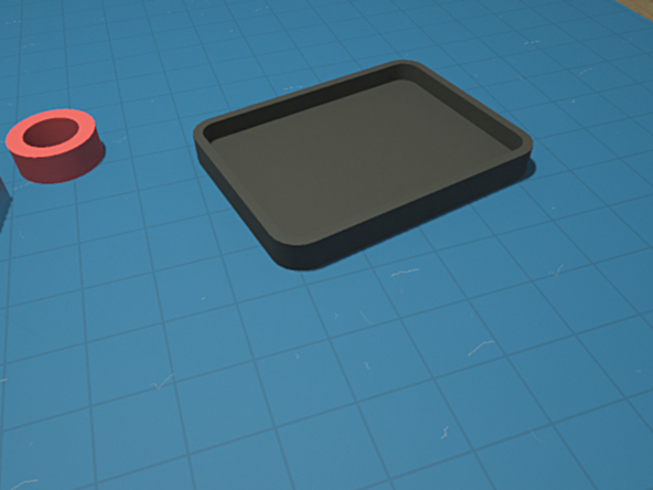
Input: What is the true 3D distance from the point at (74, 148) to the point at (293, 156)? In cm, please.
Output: 12
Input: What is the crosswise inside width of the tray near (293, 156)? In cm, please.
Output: 12
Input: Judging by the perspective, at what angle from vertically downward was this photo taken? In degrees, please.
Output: 46
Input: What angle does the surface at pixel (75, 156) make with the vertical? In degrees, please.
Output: 0
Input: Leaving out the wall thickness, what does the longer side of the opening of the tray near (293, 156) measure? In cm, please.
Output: 15
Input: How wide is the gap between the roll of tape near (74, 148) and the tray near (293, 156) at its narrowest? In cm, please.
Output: 6
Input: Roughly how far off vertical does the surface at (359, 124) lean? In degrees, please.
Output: 90
